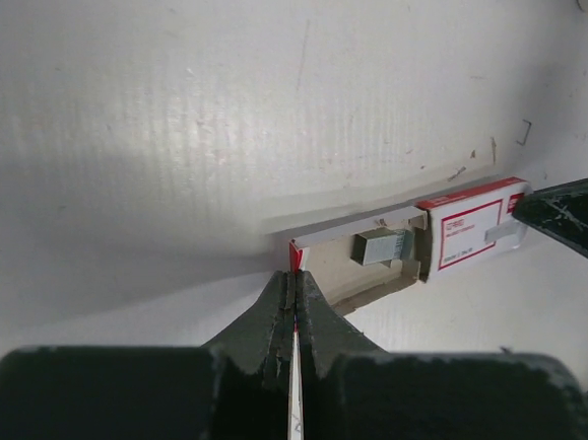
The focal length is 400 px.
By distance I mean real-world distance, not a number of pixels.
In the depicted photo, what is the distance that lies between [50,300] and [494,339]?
0.248 m

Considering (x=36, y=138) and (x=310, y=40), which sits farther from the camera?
(x=310, y=40)

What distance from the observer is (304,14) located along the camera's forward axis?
0.455 ft

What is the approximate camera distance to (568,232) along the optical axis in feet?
0.613

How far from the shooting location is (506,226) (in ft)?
0.673

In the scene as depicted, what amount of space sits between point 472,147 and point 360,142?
0.236 ft

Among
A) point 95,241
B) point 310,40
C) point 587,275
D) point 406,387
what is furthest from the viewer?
point 587,275

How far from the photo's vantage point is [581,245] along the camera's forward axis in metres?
0.185

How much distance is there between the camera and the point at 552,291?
0.278m

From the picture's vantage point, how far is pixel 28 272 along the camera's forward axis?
4.51 inches

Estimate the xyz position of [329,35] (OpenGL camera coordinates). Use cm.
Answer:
(1.3, 6.7, -14.6)

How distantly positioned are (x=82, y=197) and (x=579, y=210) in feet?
0.673

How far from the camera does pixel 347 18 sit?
14.8cm

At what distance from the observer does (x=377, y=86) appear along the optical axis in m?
0.161

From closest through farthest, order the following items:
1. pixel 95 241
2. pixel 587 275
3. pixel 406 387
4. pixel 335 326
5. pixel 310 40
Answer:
pixel 406 387
pixel 335 326
pixel 95 241
pixel 310 40
pixel 587 275

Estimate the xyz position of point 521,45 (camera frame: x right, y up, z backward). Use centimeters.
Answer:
(11.4, 8.8, -20.0)

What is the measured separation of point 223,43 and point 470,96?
0.123m

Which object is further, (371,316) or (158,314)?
(371,316)

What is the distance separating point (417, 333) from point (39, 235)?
0.180 metres

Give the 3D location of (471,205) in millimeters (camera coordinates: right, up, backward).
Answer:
(83, 7, -186)

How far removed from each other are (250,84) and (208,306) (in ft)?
0.263

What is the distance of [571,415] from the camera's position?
31mm
